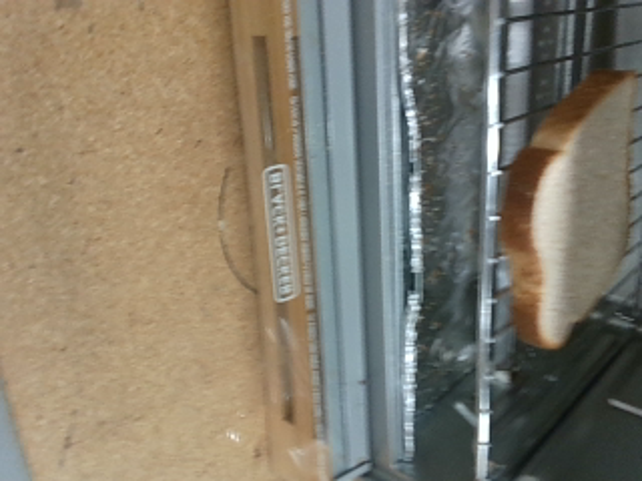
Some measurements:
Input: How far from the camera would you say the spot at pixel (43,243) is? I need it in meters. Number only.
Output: 0.247
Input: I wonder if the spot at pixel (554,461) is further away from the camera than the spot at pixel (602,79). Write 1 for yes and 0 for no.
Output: 1
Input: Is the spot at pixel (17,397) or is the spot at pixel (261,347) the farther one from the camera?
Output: spot at pixel (261,347)
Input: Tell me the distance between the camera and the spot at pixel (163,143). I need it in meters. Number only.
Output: 0.276
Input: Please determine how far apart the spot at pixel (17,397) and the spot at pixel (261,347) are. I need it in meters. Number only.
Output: 0.132
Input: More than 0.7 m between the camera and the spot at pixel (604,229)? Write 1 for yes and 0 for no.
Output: 0
